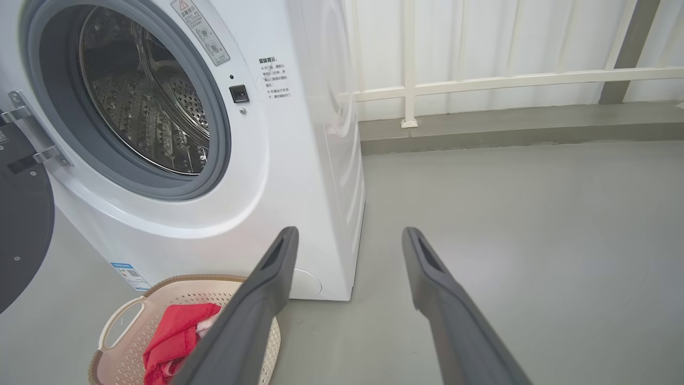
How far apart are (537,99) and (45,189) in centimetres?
177.7

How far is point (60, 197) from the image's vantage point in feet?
1.700

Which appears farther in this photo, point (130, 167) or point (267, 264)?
point (130, 167)

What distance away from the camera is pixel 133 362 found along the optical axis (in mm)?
491

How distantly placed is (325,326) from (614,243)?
757 millimetres

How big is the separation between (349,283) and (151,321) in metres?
0.424

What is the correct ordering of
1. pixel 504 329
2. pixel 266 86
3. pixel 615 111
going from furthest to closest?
pixel 615 111 → pixel 504 329 → pixel 266 86

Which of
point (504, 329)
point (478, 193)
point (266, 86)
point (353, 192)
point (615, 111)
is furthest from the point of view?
point (615, 111)

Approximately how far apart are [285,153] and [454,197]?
703 mm

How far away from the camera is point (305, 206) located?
43.7 cm

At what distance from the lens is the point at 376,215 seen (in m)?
0.883

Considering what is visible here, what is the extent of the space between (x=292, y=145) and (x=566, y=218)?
817mm

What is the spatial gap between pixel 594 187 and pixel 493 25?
0.751 m

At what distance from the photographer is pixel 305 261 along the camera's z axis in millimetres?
523

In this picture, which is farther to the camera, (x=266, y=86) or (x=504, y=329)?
(x=504, y=329)

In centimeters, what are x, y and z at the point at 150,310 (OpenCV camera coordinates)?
(-40.2, 20.6, 54.2)

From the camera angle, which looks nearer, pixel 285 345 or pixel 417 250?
pixel 417 250

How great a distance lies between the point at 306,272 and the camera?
546 mm

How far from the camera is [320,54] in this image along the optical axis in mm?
401

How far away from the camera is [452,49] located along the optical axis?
1131 mm

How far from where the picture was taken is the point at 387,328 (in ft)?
1.832

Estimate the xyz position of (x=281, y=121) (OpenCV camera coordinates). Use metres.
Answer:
(-0.081, -0.125, 0.355)

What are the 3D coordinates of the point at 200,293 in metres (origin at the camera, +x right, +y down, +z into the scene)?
(-0.312, 0.177, 0.574)
